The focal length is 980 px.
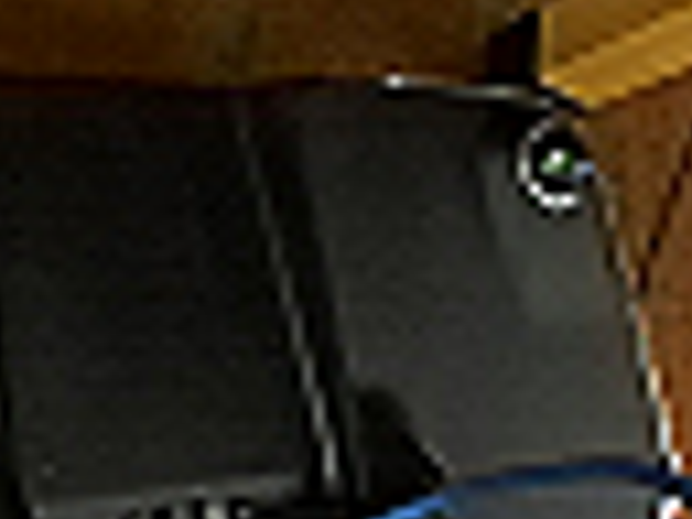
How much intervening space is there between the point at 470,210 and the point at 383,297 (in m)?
0.091

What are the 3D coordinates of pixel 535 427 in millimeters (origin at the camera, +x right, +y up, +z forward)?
(106, -97, 584)

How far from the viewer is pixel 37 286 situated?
0.468m

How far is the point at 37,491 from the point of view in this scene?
42.9 cm

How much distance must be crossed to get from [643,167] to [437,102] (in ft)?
2.013

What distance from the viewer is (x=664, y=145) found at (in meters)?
1.191

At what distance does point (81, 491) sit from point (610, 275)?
37.2 centimetres

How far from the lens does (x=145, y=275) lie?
503 mm

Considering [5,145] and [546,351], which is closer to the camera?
[5,145]

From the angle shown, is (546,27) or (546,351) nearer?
(546,351)

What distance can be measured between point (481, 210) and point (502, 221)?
0.016 m

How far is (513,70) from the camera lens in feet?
3.311

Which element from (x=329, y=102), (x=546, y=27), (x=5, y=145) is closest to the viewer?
(x=5, y=145)

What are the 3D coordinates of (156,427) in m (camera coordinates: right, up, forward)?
(-0.093, -0.083, 0.472)

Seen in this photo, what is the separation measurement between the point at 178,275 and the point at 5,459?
148 mm

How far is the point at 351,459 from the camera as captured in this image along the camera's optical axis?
51.0cm

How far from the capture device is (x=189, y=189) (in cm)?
53.9

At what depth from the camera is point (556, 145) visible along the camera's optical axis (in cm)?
64.1

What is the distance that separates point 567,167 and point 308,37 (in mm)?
358

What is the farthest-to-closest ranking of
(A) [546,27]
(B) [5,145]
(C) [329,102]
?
(A) [546,27]
(C) [329,102]
(B) [5,145]

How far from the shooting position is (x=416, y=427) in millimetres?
532

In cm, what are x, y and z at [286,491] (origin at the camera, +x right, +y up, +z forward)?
(-3.1, -12.0, 50.0)
